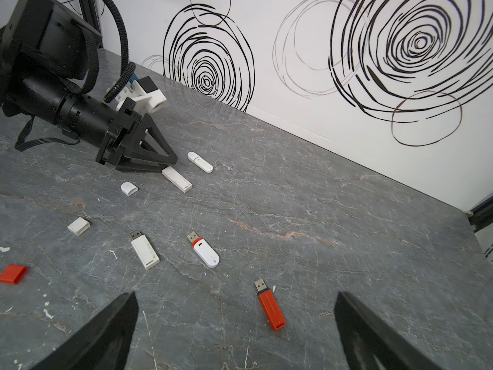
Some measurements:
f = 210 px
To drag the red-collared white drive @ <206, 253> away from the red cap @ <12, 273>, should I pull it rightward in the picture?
yes
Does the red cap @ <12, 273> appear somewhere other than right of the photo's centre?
yes
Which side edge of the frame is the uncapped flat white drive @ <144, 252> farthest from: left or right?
right
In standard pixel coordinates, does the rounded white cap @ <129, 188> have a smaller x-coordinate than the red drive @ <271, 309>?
yes
